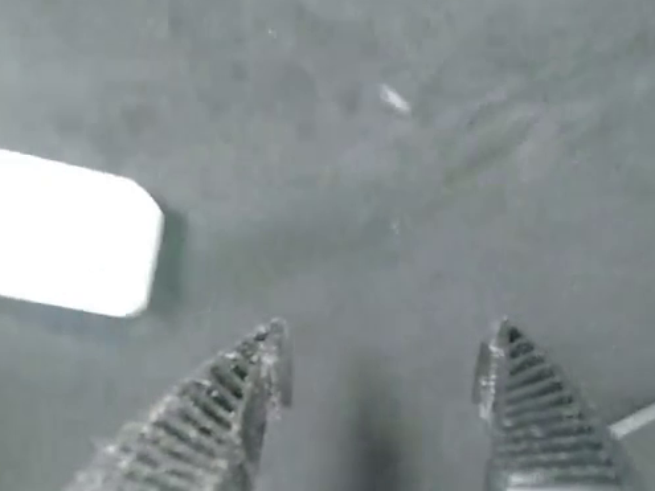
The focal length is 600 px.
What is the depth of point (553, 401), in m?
0.098
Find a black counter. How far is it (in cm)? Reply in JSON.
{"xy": [549, 113], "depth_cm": 18.1}
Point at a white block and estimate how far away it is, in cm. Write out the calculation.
Pixel: (41, 228)
Endpoints: (27, 300), (58, 162)
Size in pixels = sqrt((58 - 27)**2 + (300 - 162)**2) = 141 px
Physical size ~ 3.5 cm
Depth = focal length * physical size / size in pixels = 600 * 3.5 / 141 = 14.9 cm
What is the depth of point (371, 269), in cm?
17.4
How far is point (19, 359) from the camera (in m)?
0.163
